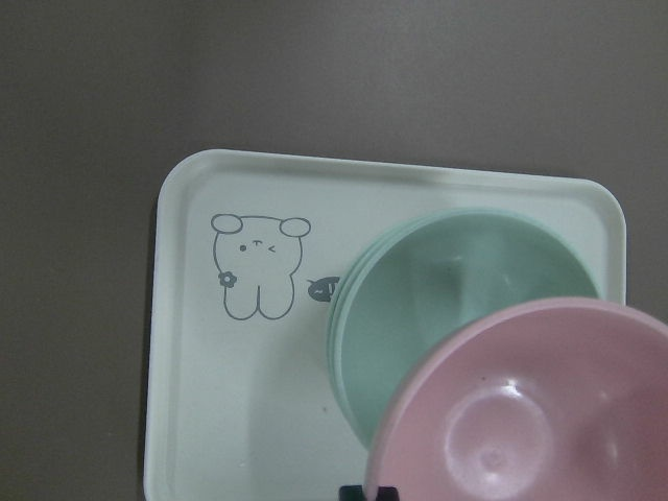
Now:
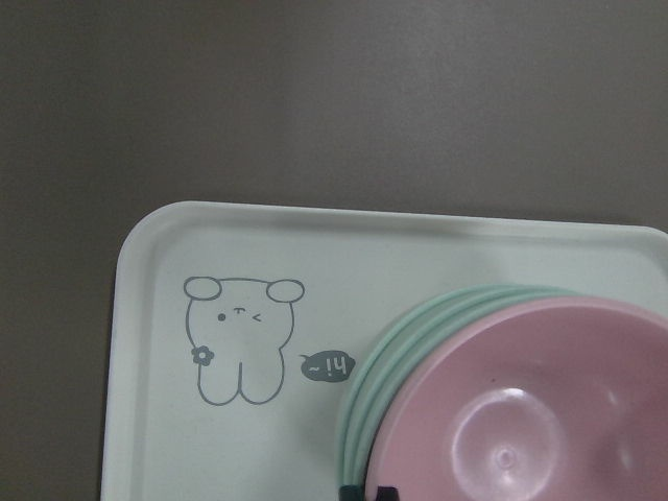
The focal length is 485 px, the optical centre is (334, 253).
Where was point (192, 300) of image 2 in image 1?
[218, 233]
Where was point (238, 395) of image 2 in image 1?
[257, 311]
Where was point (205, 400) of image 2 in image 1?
[229, 315]
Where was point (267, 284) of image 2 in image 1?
[280, 221]
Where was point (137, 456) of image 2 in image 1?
[175, 360]
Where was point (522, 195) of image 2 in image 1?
[489, 152]
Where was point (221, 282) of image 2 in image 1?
[242, 219]
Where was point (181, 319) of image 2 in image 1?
[209, 249]
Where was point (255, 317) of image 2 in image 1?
[270, 249]
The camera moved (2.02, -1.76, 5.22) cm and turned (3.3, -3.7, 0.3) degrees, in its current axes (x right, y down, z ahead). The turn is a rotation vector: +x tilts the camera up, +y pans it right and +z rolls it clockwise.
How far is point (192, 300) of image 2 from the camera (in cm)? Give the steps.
Match in image 1: (218, 233)
Lens distortion: small
Without the rotation = (218, 233) rotated by (-3.3, 3.7, -0.3) degrees = (251, 262)
Disparity in x = 251 - 192 = 59 px
Pixels from centre = 251 - 334 = -83 px
Depth = (focal length * move right - pixels from centre * move ahead) / disparity = (485 * 2.02 - (-83) * 5.22) / 59 = (979.7 - (-433.26)) / 59 = 1412.96 / 59 = 23.9 cm
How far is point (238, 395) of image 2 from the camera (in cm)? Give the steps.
Match in image 1: (257, 311)
Lens distortion: small
Without the rotation = (257, 311) rotated by (-3.3, 3.7, -0.3) degrees = (289, 339)
Disparity in y = 339 - 395 = -56 px
Pixels from centre = 339 - 253 = 86 px
Depth = (focal length * move down - pixels from centre * move ahead) / disparity = (485 * (-1.76) - 86 * 5.22) / (-56) = (-853.6 - 448.92) / (-56) = -1302.52 / (-56) = 23.3 cm
